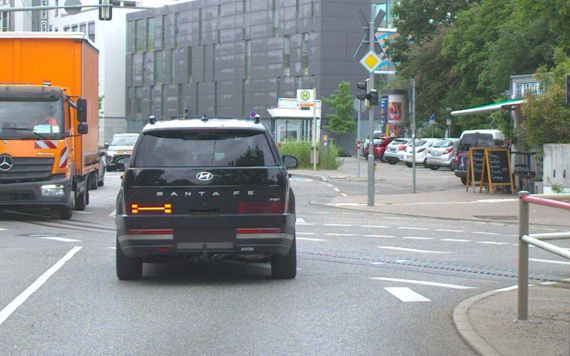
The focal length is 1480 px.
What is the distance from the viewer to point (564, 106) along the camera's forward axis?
36.6m

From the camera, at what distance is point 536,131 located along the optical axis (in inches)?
1667

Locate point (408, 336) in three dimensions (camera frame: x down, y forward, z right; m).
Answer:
(1.14, 10.73, 0.89)

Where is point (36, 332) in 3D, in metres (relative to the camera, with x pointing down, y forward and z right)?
(1.20, 11.50, -1.94)

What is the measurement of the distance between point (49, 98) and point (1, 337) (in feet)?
55.2

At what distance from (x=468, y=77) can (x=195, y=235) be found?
6459cm

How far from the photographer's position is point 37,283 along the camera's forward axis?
50.8ft

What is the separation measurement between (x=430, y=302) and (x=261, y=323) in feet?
6.48

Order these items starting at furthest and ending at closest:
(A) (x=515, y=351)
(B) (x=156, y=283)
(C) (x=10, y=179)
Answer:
(C) (x=10, y=179)
(B) (x=156, y=283)
(A) (x=515, y=351)

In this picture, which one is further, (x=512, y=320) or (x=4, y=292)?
(x=4, y=292)

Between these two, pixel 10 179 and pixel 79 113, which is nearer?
pixel 10 179

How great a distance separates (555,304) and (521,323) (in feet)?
5.53

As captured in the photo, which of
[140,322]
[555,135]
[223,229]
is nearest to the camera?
[140,322]

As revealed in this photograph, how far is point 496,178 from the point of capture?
40053 millimetres

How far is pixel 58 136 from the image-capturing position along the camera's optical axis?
27.3m

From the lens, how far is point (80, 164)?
27371mm

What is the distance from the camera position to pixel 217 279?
1598cm

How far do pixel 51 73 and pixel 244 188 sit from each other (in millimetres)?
15530

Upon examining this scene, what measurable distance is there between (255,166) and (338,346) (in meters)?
4.34

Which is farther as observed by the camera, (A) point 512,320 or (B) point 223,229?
(B) point 223,229

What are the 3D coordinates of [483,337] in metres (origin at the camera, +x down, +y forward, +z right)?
(1.11, 10.40, 1.39)

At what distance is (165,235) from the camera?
14256mm

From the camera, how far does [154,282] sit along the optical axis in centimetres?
1558
